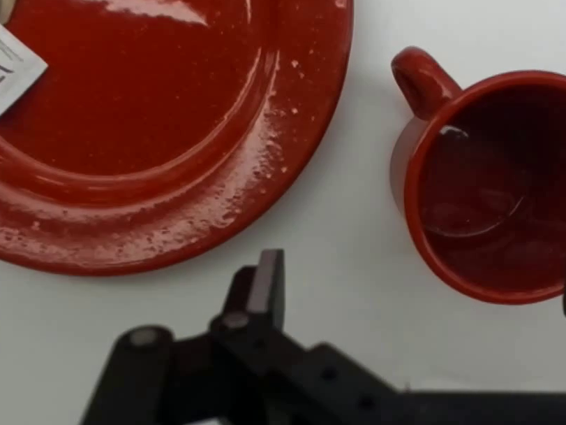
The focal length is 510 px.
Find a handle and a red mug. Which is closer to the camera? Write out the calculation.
Handle: pixel (428, 89), depth ≈ 21.3 cm
Red mug: pixel (516, 173), depth ≈ 27.5 cm
Depths: 21.3 < 27.5
Closer: handle
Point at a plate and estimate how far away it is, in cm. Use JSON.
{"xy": [153, 145], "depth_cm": 26.9}
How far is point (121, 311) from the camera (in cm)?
28.7
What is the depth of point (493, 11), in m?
0.26
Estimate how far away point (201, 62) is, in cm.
26.2
